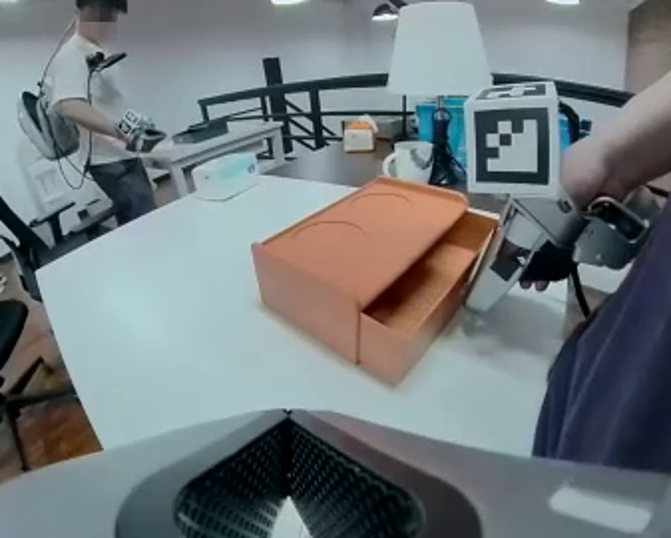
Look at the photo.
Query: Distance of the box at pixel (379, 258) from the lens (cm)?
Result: ~30.0 cm.
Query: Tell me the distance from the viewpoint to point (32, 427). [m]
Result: ~0.832 m.
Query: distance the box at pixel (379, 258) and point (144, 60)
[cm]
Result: ~369.6 cm.
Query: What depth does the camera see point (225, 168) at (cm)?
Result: ~61.4 cm.
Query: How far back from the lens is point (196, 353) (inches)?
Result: ~11.2 in.
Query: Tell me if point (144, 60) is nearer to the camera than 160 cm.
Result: Nope.
